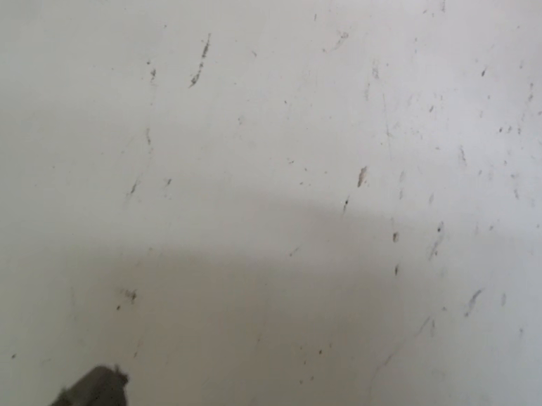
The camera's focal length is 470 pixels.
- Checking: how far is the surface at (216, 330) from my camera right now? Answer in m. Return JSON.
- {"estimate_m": 0.153}
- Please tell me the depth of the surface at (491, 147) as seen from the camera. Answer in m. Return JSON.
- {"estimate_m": 0.171}
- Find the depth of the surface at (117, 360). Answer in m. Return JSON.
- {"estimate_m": 0.151}
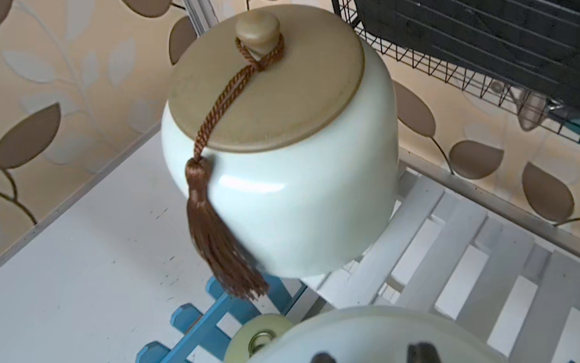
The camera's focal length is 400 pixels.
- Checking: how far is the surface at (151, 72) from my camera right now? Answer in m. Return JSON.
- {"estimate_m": 0.770}
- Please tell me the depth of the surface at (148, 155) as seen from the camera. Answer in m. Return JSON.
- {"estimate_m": 0.741}
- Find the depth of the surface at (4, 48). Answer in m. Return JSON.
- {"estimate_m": 0.606}
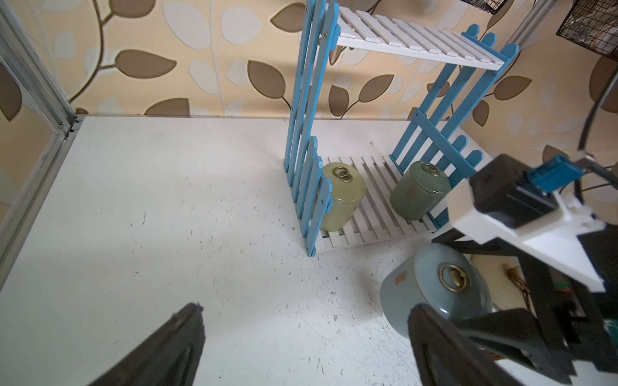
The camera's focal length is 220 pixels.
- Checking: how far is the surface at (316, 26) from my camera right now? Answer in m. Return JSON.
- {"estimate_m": 0.257}
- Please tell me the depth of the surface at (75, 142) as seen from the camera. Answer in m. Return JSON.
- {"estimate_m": 0.402}
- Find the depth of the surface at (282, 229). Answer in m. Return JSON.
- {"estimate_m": 0.385}
